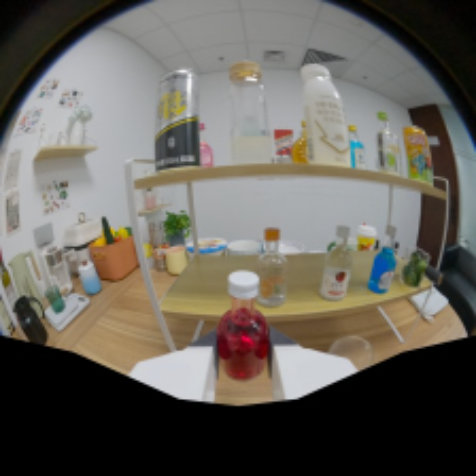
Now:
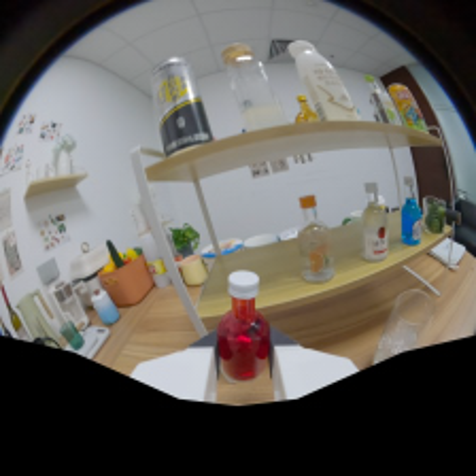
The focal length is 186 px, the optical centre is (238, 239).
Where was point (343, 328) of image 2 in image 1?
hidden
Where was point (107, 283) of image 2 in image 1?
[95, 256]
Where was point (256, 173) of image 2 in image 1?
hidden
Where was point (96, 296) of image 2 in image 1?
[83, 266]
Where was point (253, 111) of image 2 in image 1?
[239, 141]
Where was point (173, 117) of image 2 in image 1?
[166, 135]
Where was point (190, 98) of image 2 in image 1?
[185, 117]
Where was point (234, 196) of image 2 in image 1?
[236, 193]
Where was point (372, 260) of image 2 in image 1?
[327, 298]
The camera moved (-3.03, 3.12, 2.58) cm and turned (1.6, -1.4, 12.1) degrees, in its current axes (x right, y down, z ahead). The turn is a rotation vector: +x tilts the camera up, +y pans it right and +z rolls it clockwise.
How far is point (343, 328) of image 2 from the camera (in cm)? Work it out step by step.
Same point in image 1: hidden, so can't triangulate
Depth by eye: about 27.9 cm
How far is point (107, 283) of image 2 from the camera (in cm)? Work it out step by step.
Same point in image 1: (95, 256)
Lens distortion: too large to triangulate
Depth by eye: about 53.9 cm
